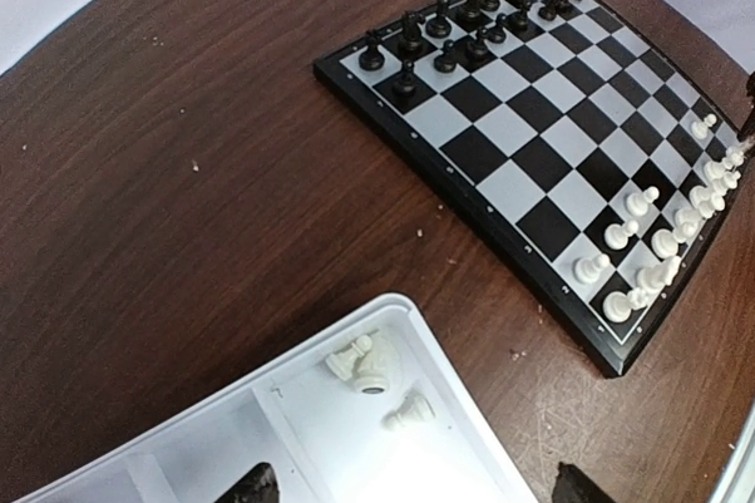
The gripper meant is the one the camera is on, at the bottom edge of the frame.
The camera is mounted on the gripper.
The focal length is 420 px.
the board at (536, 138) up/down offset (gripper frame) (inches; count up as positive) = 2.3
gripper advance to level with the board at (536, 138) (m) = 0.210
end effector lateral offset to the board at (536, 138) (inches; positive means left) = -3.1
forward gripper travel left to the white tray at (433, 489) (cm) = 7.4
